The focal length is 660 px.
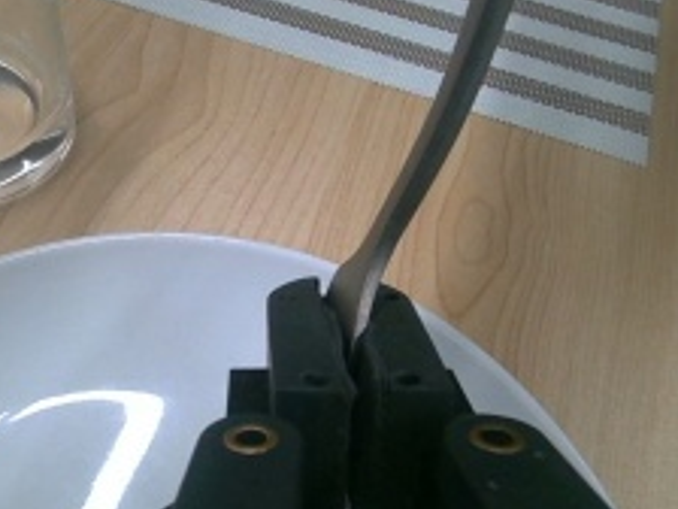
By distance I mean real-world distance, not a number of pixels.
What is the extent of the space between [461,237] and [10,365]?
0.432 ft

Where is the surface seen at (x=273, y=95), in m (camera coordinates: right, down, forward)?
(-0.023, -0.054, 0.225)

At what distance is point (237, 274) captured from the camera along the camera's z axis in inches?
6.27

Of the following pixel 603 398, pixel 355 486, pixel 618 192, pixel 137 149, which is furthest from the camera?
pixel 618 192

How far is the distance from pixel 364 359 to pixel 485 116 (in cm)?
16.6

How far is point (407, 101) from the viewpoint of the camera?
0.23m

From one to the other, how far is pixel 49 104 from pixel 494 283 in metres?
0.14

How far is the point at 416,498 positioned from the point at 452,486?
1.1cm

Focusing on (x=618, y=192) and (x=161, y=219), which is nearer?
(x=161, y=219)

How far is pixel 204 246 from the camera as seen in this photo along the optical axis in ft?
0.52

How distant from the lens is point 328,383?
0.264ft

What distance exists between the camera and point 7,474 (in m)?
0.14

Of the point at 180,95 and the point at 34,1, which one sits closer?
the point at 34,1

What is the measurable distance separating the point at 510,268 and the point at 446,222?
23mm

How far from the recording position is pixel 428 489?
76mm

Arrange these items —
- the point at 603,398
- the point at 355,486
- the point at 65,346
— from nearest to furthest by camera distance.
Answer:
1. the point at 355,486
2. the point at 65,346
3. the point at 603,398

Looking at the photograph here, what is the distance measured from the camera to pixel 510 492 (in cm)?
6.4

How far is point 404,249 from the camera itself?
0.652ft

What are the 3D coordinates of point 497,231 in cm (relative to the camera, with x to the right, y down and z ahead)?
(4.8, -0.7, 20.8)

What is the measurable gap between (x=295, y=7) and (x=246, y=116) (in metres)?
0.06

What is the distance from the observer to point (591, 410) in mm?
180

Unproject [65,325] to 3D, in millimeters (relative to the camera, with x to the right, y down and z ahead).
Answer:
(-65, 17, 150)

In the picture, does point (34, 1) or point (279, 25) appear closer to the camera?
point (34, 1)
